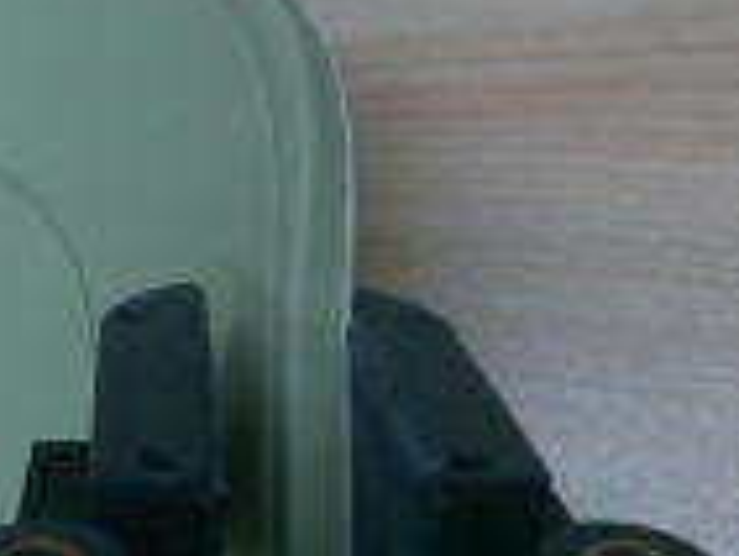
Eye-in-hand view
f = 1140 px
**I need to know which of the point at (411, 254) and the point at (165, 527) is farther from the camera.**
the point at (411, 254)

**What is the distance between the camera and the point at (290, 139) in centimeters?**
13 centimeters

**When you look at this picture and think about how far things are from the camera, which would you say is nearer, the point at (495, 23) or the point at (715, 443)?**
the point at (715, 443)

